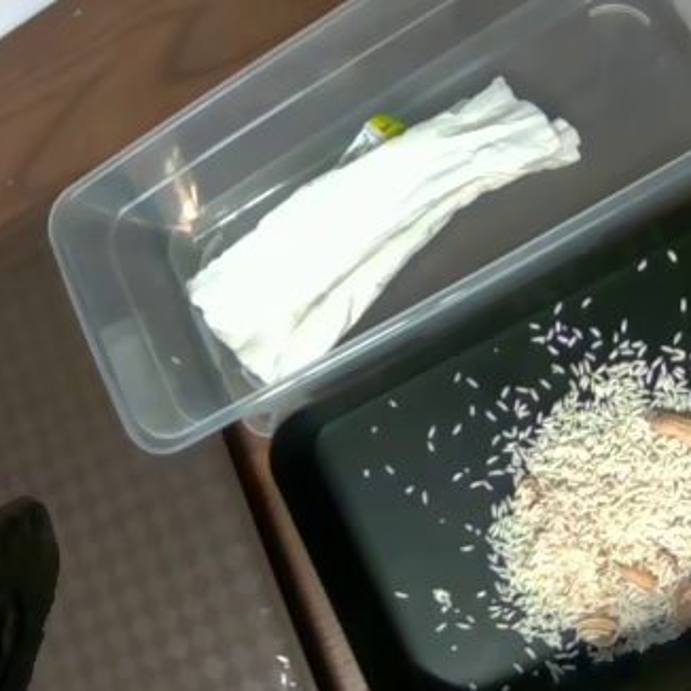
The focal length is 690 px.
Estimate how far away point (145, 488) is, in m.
0.402
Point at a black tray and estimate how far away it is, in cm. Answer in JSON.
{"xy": [384, 539], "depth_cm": 36.5}
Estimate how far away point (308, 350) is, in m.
0.356
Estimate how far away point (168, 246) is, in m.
0.372
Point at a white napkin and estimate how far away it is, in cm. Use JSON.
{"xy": [287, 291], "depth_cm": 35.0}
